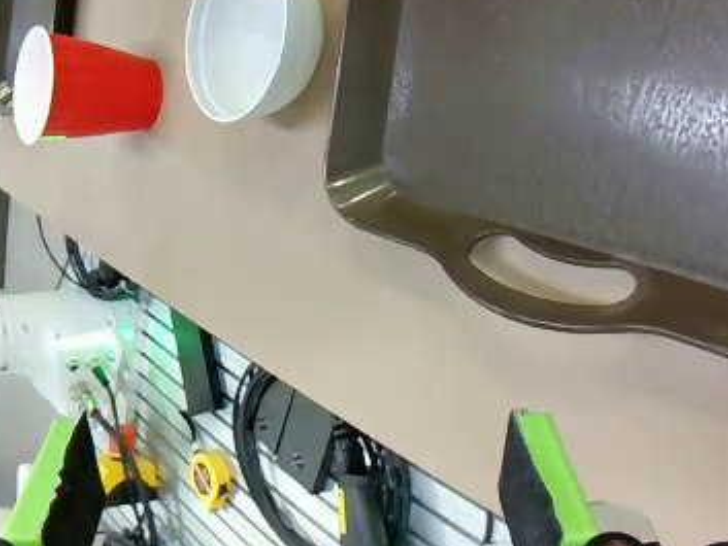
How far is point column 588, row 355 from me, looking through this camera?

Around 12.8 in.

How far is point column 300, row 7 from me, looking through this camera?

Around 15.9 in.

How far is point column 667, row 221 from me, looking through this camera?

Around 11.4 in.

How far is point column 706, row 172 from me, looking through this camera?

Around 10.9 in.

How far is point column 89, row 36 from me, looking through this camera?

Around 28.1 in.

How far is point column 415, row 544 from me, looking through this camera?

Around 24.2 in.

